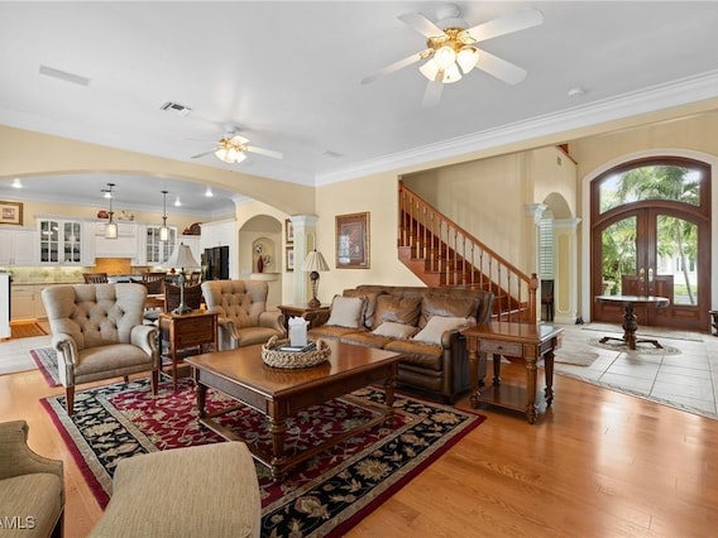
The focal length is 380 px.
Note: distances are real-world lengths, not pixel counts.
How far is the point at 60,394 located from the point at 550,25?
17.1 ft

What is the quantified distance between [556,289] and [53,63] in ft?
29.4

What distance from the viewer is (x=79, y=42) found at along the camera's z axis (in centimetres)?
269

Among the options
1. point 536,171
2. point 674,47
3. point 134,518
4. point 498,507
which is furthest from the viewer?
point 536,171

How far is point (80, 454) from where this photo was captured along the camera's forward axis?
2.51 meters

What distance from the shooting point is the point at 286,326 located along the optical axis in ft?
16.8

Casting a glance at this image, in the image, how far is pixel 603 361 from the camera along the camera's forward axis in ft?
16.4

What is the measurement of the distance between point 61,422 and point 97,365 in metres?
0.48

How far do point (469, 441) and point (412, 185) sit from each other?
16.9 ft

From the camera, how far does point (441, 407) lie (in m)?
3.36

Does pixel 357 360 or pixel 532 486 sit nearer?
pixel 532 486

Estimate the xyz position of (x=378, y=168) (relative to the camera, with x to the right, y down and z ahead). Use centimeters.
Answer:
(30, -158, 597)

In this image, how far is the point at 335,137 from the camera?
4.83m

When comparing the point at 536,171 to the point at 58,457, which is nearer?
the point at 58,457

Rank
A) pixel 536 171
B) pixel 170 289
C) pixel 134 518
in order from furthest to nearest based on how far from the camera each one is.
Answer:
pixel 536 171 > pixel 170 289 > pixel 134 518

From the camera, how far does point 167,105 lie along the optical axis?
3.77m

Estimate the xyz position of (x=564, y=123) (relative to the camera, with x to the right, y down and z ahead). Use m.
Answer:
(2.22, -1.58, 4.15)

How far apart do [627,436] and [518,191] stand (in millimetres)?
4054

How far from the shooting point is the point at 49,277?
8437 millimetres

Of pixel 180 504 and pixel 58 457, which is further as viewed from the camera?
pixel 58 457

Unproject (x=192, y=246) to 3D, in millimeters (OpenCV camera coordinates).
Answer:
(-4479, -595, 10159)

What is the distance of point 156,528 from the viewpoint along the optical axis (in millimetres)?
1154

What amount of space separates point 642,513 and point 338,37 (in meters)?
3.41
